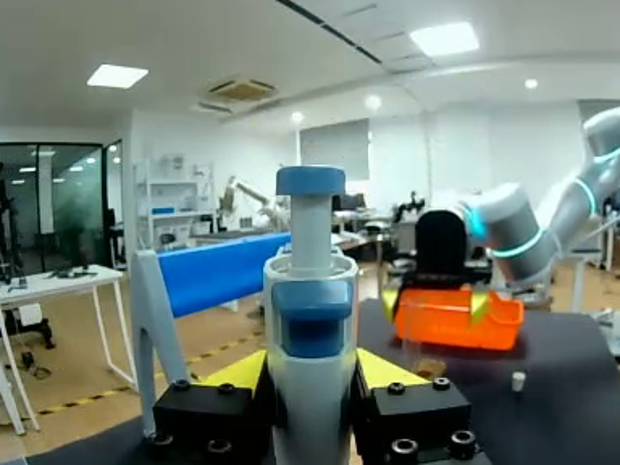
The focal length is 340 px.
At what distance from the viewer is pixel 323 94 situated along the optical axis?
14.609ft

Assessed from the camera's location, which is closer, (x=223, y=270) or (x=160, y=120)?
(x=223, y=270)

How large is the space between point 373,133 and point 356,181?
3.109 feet

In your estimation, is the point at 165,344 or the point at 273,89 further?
the point at 273,89

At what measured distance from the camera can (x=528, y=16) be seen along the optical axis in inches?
82.60

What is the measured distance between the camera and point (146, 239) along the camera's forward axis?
4.536m

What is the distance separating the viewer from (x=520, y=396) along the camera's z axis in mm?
424

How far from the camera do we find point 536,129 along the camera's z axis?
4.277 meters

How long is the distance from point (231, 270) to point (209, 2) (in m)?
2.554

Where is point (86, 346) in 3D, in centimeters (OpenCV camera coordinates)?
(-184.0, 95.1, 228.1)

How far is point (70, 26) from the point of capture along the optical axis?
74.66 inches

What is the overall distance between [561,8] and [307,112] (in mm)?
4100

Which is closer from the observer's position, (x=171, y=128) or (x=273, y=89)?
(x=273, y=89)

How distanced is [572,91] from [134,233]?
669.4 centimetres

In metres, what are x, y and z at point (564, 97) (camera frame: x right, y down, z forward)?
(3.845, -2.009, 3.825)

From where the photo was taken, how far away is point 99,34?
2.171 metres

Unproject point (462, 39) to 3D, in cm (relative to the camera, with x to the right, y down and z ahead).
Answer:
(148.4, -186.3, 270.4)

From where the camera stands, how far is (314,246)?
9.3 centimetres

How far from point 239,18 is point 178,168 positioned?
2.787 metres

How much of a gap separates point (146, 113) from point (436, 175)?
462.2 centimetres

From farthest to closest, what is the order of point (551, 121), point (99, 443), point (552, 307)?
point (551, 121)
point (552, 307)
point (99, 443)

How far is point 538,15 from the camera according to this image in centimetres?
203.4

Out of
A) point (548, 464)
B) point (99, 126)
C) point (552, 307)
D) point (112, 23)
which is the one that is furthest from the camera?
point (99, 126)
